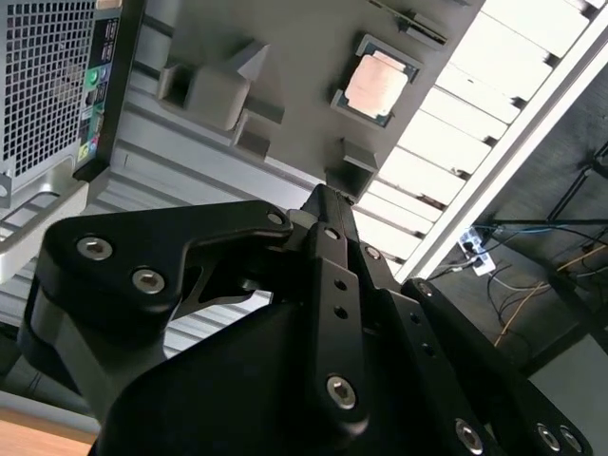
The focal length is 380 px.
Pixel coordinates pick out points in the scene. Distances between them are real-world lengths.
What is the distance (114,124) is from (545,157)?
50.86 inches

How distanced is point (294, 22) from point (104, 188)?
0.796 ft

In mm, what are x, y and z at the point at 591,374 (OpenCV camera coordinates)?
(1163, 599, 1498)

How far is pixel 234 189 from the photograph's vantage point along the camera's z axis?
39.3 centimetres

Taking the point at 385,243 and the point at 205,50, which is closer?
the point at 205,50

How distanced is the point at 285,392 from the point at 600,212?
5.263 feet

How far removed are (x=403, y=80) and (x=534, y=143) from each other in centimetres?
14.9

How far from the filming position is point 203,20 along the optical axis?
30.6cm

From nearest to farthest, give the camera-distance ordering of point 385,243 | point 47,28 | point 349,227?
point 349,227 → point 47,28 → point 385,243

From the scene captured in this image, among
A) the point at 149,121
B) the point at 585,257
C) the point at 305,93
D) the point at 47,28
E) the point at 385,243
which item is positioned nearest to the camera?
the point at 47,28

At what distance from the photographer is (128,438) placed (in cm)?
4.9

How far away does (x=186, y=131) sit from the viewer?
1.187ft

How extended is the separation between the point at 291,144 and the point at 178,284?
0.298 m

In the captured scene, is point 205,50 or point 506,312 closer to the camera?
point 205,50

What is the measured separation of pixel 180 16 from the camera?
305mm

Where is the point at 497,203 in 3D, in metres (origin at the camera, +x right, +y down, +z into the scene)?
(0.673, -0.077, 1.291)

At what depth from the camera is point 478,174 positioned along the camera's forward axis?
373 millimetres

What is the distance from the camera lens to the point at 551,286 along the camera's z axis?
1407 mm

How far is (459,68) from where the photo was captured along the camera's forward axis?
1.060 feet

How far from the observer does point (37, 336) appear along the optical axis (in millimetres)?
79

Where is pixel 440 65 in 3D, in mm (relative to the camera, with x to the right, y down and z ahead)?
(116, -136, 314)

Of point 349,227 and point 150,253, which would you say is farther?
point 349,227

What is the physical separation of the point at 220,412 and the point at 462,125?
355 millimetres
